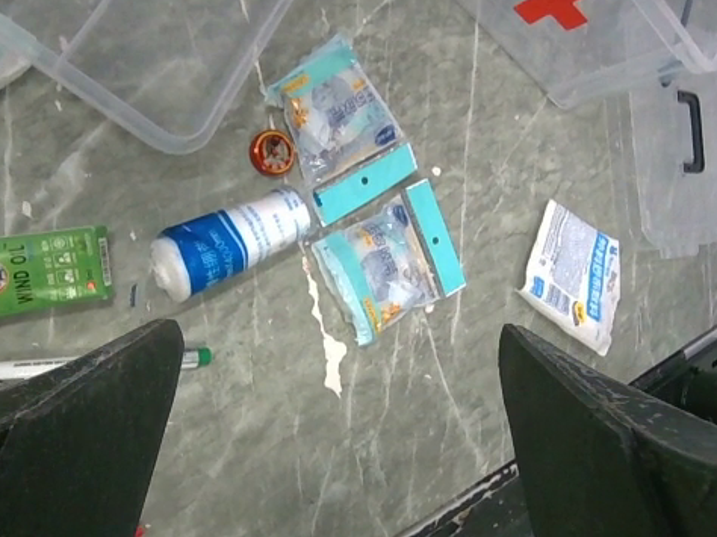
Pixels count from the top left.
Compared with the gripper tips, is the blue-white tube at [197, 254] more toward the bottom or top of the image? top
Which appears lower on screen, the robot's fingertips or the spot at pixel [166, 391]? the spot at pixel [166, 391]
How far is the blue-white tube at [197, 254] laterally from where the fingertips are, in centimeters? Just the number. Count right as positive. -8.1
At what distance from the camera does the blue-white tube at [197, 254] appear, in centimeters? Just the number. 28.3
